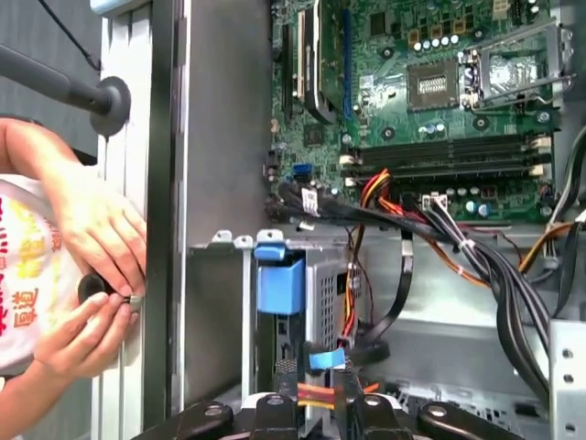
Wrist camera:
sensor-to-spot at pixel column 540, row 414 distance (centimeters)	27.6
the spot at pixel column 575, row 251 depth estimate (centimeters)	20.5
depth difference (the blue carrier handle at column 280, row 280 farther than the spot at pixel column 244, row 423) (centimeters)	10.8
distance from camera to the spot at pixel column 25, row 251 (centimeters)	59.2
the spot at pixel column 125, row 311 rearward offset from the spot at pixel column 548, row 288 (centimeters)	20.0
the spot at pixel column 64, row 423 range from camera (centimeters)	181.5
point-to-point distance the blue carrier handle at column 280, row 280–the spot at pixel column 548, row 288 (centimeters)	18.1
